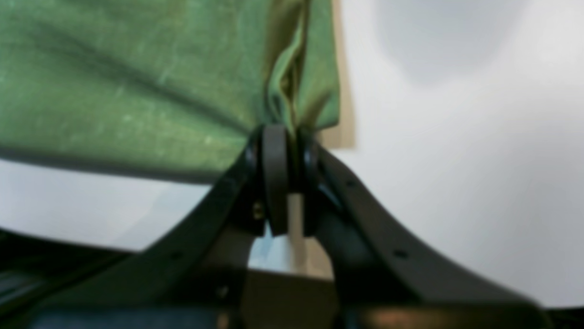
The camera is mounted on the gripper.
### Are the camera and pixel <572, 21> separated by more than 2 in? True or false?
true

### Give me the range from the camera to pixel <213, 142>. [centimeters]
around 11.9 cm

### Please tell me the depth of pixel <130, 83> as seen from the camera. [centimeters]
around 11.8 cm

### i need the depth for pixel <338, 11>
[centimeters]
around 12.4 cm

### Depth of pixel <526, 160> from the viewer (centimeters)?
around 12.6 cm

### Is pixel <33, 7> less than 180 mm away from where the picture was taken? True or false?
true

